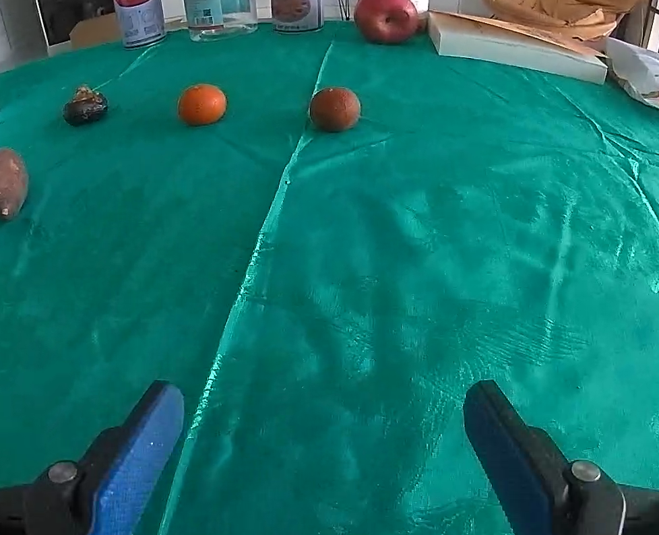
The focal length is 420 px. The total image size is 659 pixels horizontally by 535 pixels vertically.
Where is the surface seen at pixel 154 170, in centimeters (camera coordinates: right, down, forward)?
(-10.6, -6.0, 23.2)

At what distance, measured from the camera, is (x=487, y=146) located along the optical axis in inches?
9.75

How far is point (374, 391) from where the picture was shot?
0.135 meters

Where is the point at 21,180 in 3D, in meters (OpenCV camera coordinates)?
(-0.194, -0.056, 0.206)

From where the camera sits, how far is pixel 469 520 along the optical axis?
0.103 metres

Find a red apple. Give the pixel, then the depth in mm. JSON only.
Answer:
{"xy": [386, 14], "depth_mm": 368}

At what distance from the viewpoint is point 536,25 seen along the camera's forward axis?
135.2 centimetres

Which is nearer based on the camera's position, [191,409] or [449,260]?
[191,409]

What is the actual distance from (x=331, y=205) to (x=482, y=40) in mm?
304

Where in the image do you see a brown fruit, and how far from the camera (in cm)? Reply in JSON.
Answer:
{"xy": [333, 108], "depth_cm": 24.3}

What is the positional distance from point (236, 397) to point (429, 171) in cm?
16.0

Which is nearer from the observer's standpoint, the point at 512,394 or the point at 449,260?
the point at 512,394

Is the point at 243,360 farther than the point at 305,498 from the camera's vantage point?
Yes

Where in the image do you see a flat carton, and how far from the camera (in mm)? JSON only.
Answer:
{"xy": [511, 44], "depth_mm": 360}

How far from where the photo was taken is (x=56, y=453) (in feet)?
0.373

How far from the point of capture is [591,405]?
12.6 centimetres

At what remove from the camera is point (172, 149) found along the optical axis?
249mm

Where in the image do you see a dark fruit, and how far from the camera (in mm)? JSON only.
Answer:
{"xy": [84, 107], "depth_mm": 277}

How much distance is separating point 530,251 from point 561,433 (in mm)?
90

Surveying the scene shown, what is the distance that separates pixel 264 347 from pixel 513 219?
5.44 inches

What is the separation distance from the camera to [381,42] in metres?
0.394
